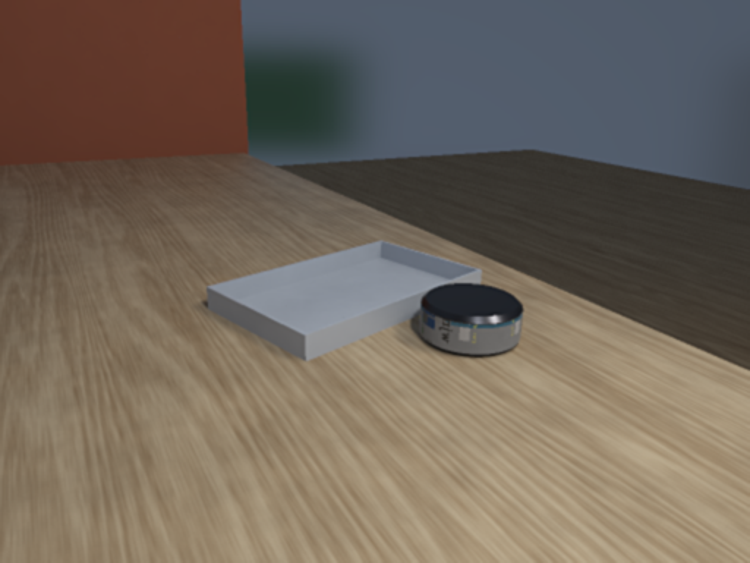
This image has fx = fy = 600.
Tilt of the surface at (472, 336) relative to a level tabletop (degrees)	90
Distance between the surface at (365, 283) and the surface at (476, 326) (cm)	18.7
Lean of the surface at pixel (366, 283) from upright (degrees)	90
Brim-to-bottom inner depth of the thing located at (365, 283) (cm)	2.0
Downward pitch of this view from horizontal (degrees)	20
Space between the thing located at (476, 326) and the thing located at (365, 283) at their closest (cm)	1.7
